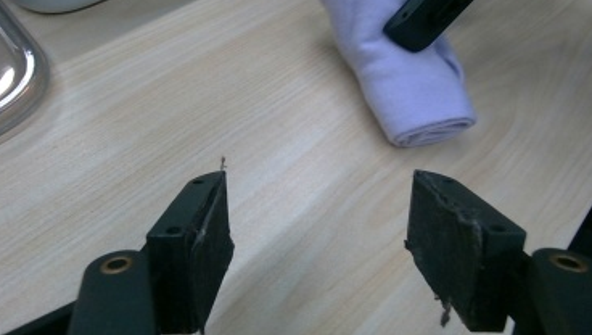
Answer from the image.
> What distance separates pixel 349,234 from the camera? Answer in centimeters.
14.5 cm
> Which has the larger depth value, pixel 502,157 or pixel 95,216?
pixel 502,157
> Q: distance between pixel 87,255 and pixel 140,182? Answer in centimeters.
3.4 cm
> What is the distance between pixel 95,216 and pixel 55,86, measured point to point? Answer in centimeters.
7.6 cm
> Which is nearest the camera out of pixel 55,86 and pixel 87,255?
pixel 87,255
> Is pixel 166,140 in excess of 30 cm from the lens? Yes or no?
no
> Less than 22 cm between the lens and pixel 140,182? Yes or no?
yes
